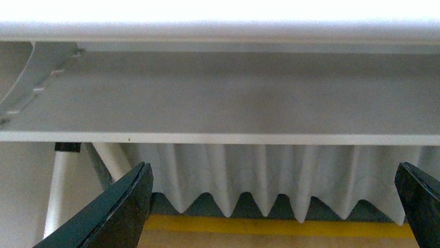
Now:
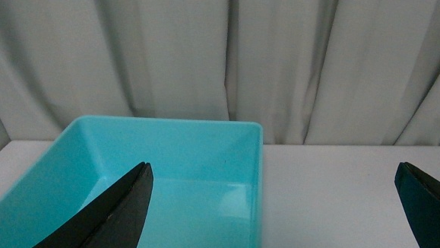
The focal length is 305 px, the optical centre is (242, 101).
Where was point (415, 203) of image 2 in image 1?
on the gripper
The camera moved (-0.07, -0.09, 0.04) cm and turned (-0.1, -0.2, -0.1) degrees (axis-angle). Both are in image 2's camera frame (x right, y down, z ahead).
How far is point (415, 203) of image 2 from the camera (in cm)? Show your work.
In image 1: it moves with the camera, so can't triangulate
Depth by eye ~ 9.0 cm
